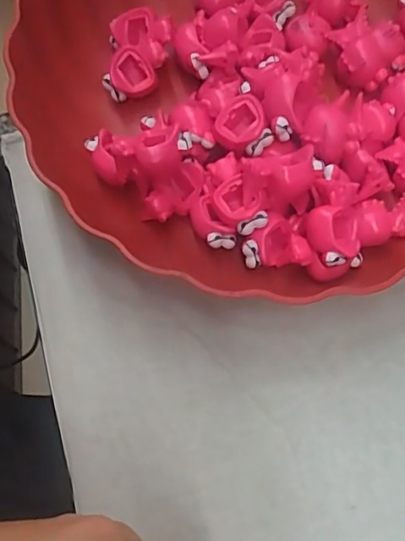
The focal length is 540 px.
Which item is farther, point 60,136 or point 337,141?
point 60,136

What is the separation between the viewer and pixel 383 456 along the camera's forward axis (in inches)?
9.14

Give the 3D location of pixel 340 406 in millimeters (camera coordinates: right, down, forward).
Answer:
(63, 62, 240)

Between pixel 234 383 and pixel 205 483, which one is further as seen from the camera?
pixel 234 383

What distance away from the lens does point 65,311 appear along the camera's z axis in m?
0.266

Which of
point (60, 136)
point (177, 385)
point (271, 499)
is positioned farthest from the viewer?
point (60, 136)

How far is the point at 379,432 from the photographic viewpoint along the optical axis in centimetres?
23.6

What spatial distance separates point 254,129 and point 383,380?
0.130 metres

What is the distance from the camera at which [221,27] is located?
0.289m

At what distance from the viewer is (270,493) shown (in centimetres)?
22.4

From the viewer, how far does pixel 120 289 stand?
0.270 meters

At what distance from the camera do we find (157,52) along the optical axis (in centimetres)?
29.4

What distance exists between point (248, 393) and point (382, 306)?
0.081 metres

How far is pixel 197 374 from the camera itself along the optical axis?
251 mm

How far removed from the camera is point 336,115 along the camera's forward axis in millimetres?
254

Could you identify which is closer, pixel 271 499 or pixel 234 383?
pixel 271 499

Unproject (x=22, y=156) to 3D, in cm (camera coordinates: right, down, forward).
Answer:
(-9.6, -5.9, 30.2)

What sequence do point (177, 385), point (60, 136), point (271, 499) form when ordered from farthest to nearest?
point (60, 136), point (177, 385), point (271, 499)

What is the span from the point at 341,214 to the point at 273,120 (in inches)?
2.05

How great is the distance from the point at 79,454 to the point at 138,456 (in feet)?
0.083

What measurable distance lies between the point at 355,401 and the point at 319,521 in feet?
0.179

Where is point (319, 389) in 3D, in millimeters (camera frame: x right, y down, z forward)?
(54, 55, 245)

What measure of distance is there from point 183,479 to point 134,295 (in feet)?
0.301
